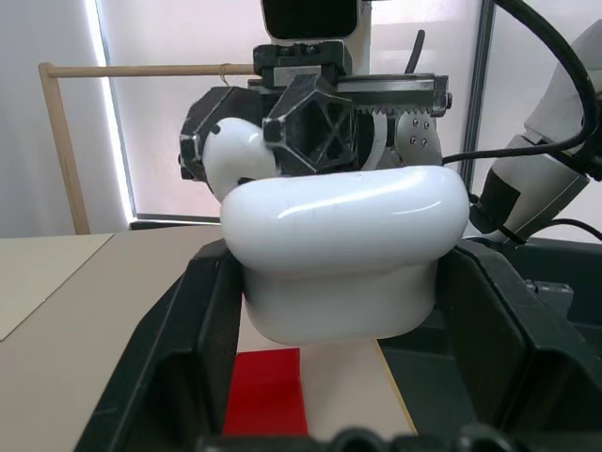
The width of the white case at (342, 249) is 4.5 centimeters.
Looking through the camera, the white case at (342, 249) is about 7.6 centimeters away.
